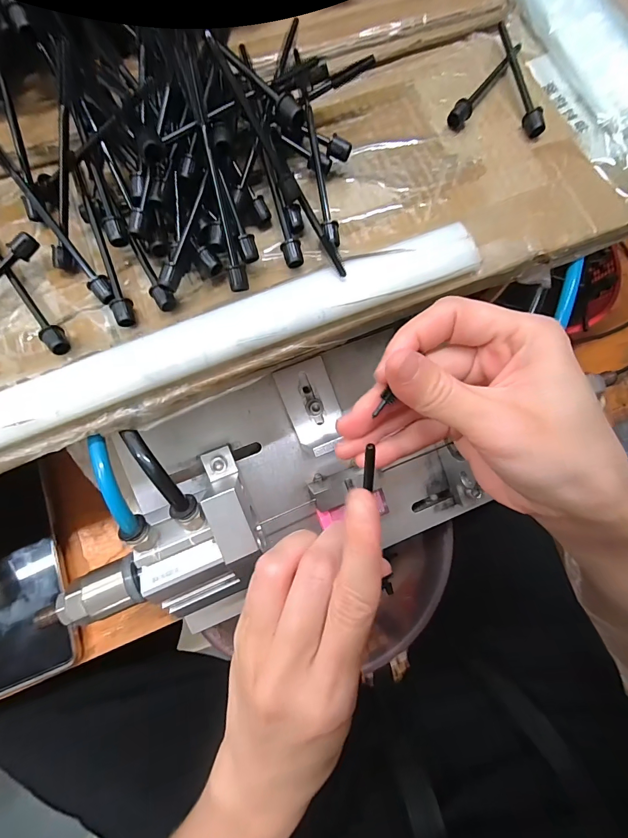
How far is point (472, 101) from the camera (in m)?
0.216
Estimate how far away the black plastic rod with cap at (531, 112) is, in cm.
22.0
